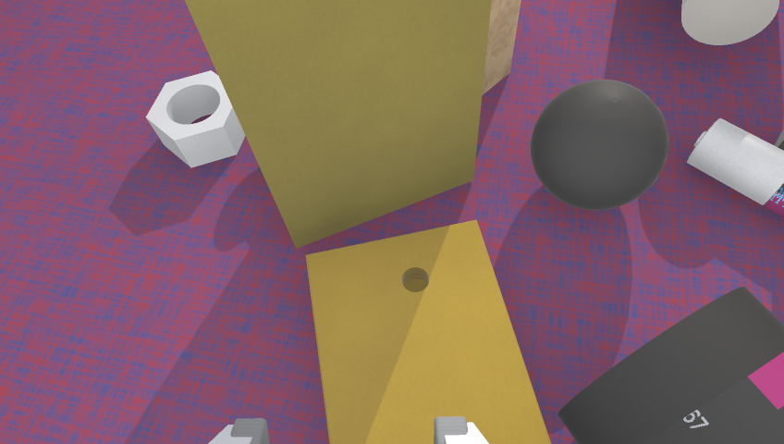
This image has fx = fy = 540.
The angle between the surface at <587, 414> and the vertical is 21 degrees.
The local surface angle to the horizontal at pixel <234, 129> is 90 degrees.
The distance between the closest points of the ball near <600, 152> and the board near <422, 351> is 2.6 centimetres.
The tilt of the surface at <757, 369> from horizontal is 5 degrees.
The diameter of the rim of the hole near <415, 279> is 0.9 centimetres.
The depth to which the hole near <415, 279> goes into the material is 0.8 centimetres.
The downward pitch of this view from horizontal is 58 degrees.
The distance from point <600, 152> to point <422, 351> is 7.9 centimetres.
